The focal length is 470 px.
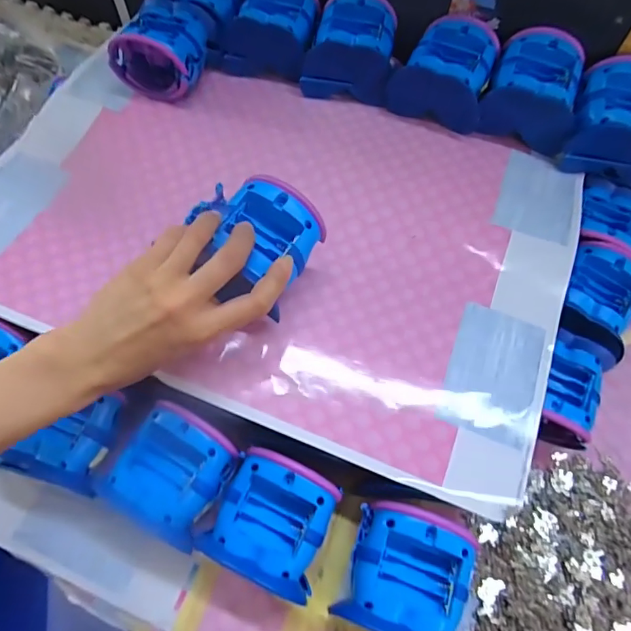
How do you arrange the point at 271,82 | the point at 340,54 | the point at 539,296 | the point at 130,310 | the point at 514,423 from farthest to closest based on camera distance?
1. the point at 271,82
2. the point at 340,54
3. the point at 539,296
4. the point at 514,423
5. the point at 130,310

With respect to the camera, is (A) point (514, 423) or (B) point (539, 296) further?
(B) point (539, 296)

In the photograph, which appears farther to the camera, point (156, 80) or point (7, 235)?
point (156, 80)

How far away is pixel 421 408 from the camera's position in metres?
0.356

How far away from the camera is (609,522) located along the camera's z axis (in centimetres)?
38.8

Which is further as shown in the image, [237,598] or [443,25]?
[443,25]

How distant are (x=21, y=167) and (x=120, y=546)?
1.191 feet

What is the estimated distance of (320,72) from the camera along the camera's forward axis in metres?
0.479

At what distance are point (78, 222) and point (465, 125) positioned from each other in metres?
0.385

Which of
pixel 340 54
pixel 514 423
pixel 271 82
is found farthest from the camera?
pixel 271 82

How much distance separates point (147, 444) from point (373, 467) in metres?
0.173

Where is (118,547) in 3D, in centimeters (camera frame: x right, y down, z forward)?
(-15.9, 18.7, 37.6)

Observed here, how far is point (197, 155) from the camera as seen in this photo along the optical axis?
45.9cm

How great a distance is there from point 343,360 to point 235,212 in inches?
5.69

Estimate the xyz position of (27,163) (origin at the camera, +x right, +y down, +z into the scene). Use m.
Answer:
(-0.282, -0.148, 0.456)

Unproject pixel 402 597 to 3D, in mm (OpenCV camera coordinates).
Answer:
(60, 195, 321)

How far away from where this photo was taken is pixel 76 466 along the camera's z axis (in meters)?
0.364

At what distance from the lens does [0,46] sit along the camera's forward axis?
58.4 cm

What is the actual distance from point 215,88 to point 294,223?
248 mm

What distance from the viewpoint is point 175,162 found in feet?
1.496

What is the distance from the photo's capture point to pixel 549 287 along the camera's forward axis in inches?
15.89

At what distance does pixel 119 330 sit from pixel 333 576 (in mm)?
253

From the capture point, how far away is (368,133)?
0.477 m
